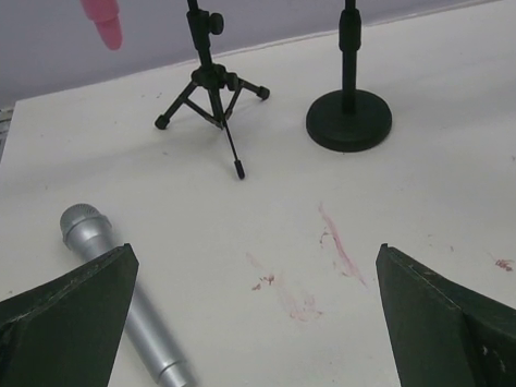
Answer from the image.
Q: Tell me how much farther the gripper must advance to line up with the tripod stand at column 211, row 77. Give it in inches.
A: 13.6 in.
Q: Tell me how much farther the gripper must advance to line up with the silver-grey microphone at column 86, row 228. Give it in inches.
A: 7.0 in.
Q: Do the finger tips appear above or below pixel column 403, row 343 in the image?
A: Above.
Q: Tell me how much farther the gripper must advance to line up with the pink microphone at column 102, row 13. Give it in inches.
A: 12.3 in.
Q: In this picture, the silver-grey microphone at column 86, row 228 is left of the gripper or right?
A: Left.
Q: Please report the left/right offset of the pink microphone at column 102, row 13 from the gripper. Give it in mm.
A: 155 mm to the left.
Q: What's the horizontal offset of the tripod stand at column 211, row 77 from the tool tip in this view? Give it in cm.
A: 6.6 cm to the left.
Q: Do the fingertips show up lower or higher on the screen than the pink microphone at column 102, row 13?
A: Lower.
